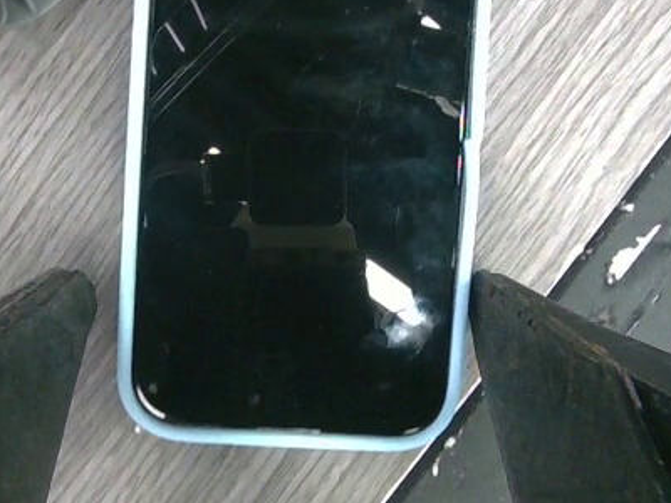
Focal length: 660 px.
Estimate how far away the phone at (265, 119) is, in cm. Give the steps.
Real size ≈ 7.6 cm
Edge pixels: (129, 112), (483, 131)
Apparent size = √((483 - 129)² + (131 - 112)²) = 355 px
Depth = focal length × real size / apparent size = 660 × 7.6 / 355 = 14.1 cm
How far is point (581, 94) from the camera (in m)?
0.152
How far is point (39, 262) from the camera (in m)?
0.153
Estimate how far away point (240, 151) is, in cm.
14.1
